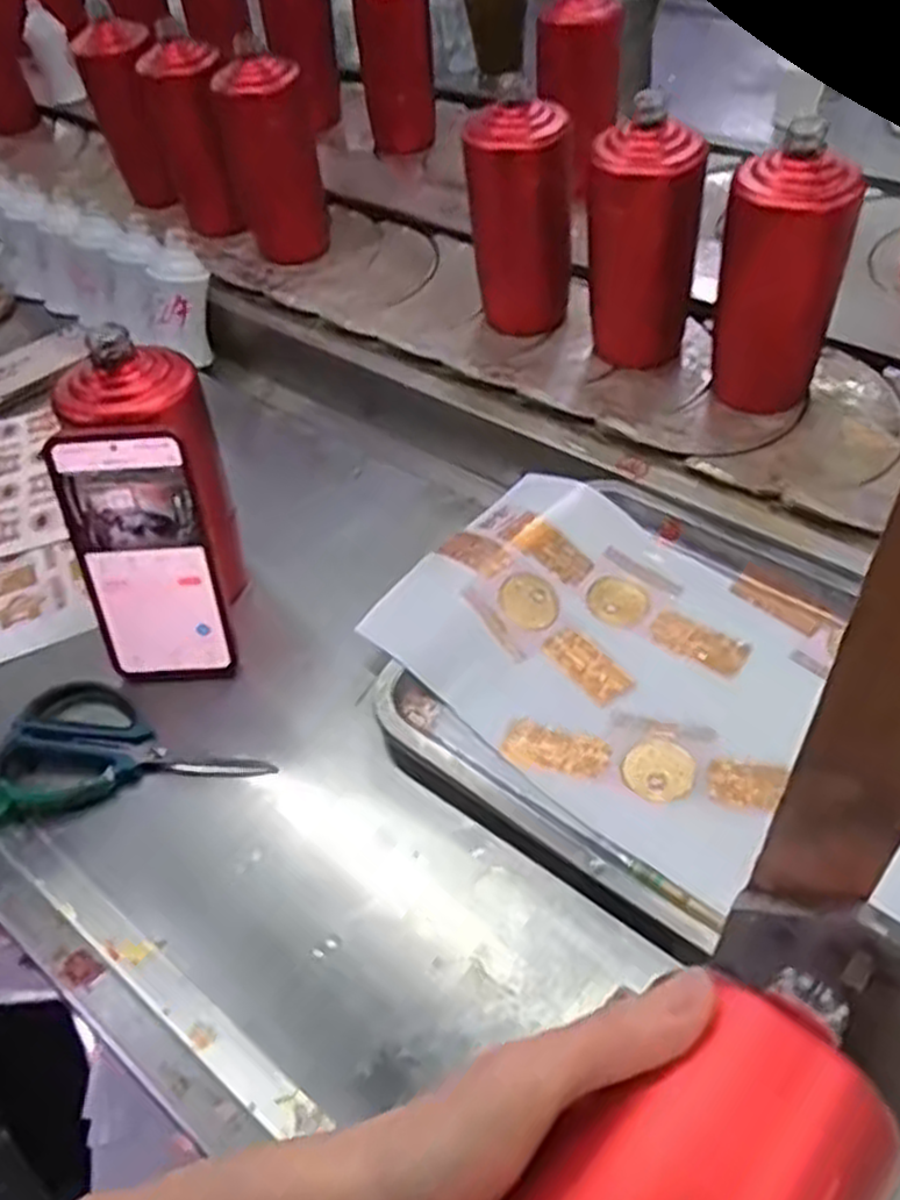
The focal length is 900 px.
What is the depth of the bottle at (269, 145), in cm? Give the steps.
Edges: (249, 53), (293, 265)
Actual size across the view ≈ 22.0 cm
Size in the image = √((293 − 249)² + (265 − 53)²) = 217 px
Distance from the camera = focal length × actual size ÷ size in the image = 900 × 22.0 ÷ 217 = 91.2 cm
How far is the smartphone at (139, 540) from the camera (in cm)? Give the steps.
Edges: (108, 433), (177, 678)
Actual size across the view ≈ 15.3 cm
Size in the image = √((177 − 108)² + (678 − 433)²) = 255 px
Distance from the camera = focal length × actual size ÷ size in the image = 900 × 15.3 ÷ 255 = 54.0 cm
